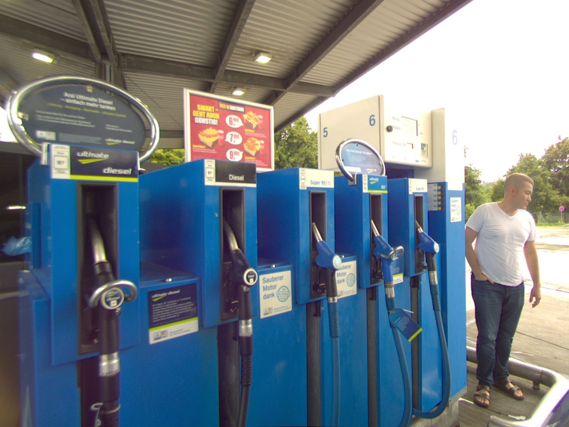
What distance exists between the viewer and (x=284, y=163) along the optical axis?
1647 mm

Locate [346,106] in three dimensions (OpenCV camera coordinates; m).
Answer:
(0.36, -0.60, 2.02)

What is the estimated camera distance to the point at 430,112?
2028 millimetres

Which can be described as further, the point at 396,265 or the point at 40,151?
the point at 396,265

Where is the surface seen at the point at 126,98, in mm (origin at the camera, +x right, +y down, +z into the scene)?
(-468, -330, 1072)

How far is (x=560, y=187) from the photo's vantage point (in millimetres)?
47014

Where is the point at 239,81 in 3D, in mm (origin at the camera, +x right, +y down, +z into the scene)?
(-193, -558, 1554)

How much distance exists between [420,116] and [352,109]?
15.7 inches

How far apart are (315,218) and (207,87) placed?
2.69 feet

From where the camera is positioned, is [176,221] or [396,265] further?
[396,265]

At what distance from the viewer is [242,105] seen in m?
1.40

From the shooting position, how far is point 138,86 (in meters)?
1.05

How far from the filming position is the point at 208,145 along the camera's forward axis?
1271 millimetres

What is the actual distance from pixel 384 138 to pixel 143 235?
1596 mm

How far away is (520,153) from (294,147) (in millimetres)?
59708

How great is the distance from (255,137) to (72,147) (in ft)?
4.19

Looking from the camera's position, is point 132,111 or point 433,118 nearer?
point 132,111

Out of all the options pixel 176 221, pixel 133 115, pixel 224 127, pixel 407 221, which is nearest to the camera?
pixel 133 115

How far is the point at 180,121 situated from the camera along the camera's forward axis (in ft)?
3.42

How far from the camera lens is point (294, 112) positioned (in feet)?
5.06

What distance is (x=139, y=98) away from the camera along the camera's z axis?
42.2 inches

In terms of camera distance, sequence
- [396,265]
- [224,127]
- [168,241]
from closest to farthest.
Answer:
[224,127] → [168,241] → [396,265]

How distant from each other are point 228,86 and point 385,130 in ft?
3.31
